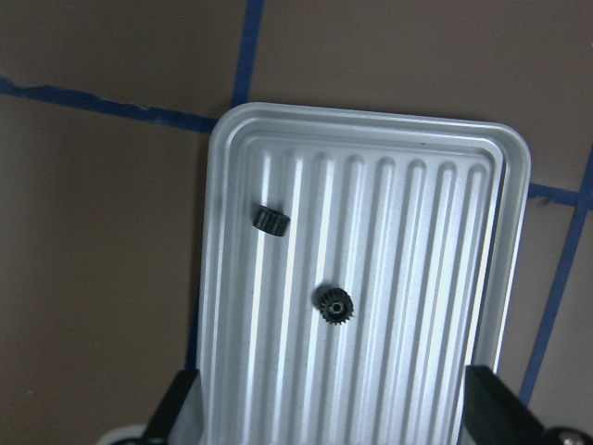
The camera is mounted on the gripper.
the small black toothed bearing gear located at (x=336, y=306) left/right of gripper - Right
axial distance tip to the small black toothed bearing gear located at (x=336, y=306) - 11.0 centimeters
